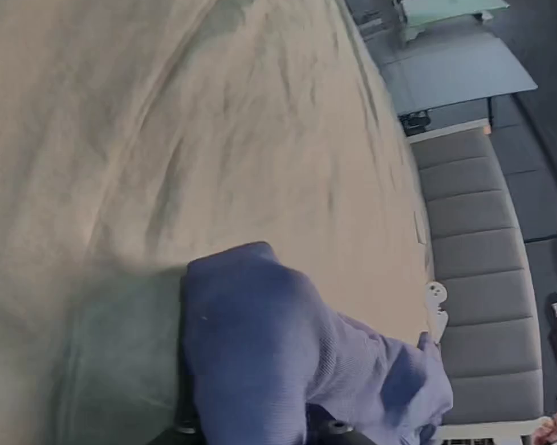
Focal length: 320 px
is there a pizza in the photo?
no, there's no pizza in view.
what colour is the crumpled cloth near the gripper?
it's a bluish purple.
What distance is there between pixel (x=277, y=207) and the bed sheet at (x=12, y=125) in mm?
181 millimeters
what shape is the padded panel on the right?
a long rectangle
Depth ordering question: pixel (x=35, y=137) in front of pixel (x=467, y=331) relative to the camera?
yep
